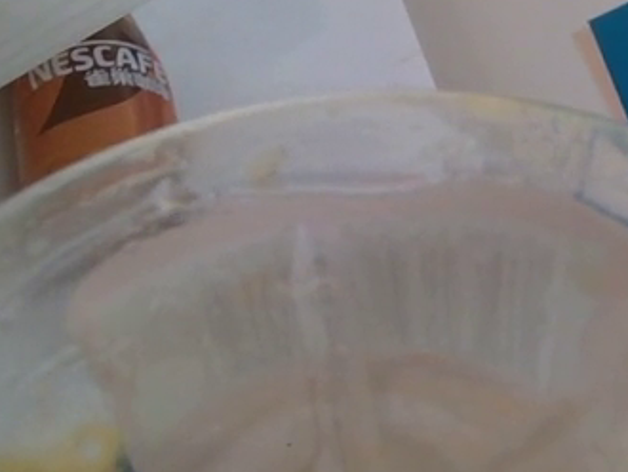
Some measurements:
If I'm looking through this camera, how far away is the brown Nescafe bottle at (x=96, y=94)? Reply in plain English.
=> 10.4 inches or so.
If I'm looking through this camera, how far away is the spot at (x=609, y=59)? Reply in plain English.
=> 24.0 inches or so.
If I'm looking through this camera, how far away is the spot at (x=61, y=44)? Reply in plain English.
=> 7.4 inches or so.
